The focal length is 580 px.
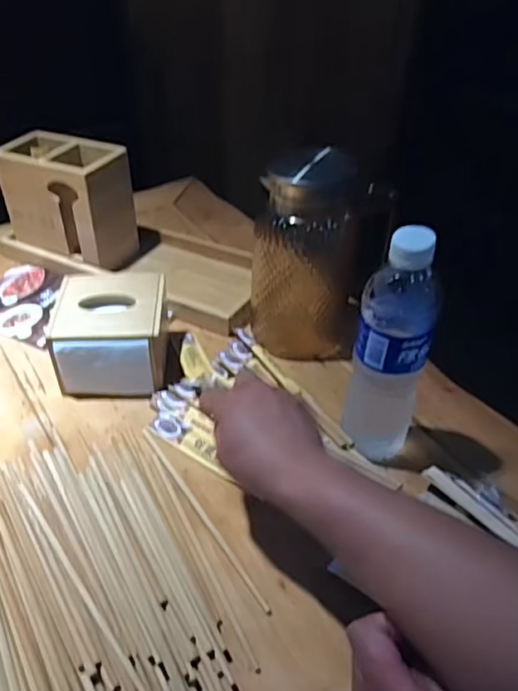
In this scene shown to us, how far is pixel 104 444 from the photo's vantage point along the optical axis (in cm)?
57.9

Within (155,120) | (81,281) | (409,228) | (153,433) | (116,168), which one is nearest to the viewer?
(409,228)

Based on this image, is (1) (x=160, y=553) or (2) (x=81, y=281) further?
(2) (x=81, y=281)

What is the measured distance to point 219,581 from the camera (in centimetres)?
46.2

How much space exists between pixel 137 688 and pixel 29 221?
0.667 metres

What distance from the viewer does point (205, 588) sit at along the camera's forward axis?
45.4 cm

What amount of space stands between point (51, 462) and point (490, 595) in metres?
0.404

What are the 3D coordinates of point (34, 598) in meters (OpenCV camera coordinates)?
(-0.178, 0.201, 0.421)

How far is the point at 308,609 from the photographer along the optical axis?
44.9 centimetres

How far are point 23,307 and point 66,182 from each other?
176 mm

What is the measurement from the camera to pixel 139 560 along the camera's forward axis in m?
0.461

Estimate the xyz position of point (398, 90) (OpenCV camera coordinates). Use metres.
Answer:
(0.335, -0.625, 1.616)

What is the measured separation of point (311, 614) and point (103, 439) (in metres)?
0.274

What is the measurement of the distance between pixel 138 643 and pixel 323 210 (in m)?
0.456

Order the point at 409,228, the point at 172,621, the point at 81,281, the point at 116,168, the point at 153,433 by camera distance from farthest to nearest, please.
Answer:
1. the point at 116,168
2. the point at 81,281
3. the point at 153,433
4. the point at 409,228
5. the point at 172,621

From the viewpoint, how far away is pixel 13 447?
573 millimetres

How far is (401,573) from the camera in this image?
33.8 cm

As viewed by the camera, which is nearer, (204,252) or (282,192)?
(282,192)

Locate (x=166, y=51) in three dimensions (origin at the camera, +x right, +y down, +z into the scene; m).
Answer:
(-0.260, -0.776, 1.661)

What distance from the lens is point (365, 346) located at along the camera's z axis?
1.681 ft

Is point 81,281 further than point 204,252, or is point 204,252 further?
point 204,252

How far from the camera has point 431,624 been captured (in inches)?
12.70

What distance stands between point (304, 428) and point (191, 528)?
152 millimetres
